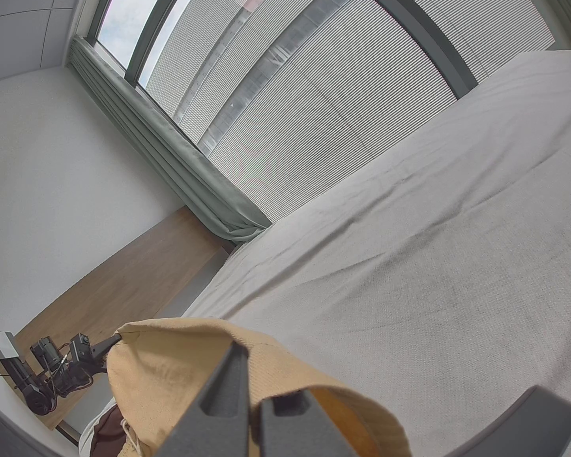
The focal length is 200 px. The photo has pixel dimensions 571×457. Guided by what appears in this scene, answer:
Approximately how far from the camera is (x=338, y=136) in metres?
0.988

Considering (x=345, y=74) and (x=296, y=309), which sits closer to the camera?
(x=296, y=309)

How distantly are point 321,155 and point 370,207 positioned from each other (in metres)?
0.635

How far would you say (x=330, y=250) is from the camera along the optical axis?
0.488 metres

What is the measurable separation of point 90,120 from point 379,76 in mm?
1960

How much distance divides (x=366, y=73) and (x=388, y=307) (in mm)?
1028

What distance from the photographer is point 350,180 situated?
87.1 cm

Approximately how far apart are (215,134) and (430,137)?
3.676ft

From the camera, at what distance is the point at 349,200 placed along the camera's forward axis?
676 millimetres

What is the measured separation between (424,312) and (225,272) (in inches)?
38.60

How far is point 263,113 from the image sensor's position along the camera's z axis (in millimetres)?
1028

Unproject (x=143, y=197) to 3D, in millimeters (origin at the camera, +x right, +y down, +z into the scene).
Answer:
(-927, -210, 1131)

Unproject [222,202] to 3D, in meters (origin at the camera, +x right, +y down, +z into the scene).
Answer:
(-0.397, -0.166, 1.242)

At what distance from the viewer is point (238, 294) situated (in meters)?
0.658

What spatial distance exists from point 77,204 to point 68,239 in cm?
23.3

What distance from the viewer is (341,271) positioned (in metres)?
0.389

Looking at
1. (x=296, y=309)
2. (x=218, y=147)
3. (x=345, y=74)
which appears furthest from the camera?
(x=218, y=147)

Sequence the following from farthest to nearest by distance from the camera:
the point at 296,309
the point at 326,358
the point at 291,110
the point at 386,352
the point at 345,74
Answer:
the point at 291,110, the point at 345,74, the point at 296,309, the point at 326,358, the point at 386,352

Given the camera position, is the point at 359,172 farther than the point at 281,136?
No

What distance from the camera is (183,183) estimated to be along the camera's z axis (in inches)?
47.23

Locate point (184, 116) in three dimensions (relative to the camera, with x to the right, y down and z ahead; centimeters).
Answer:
(-64.7, -75.1, 114.7)

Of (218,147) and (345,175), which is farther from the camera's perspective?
(218,147)

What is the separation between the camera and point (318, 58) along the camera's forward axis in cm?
82.5
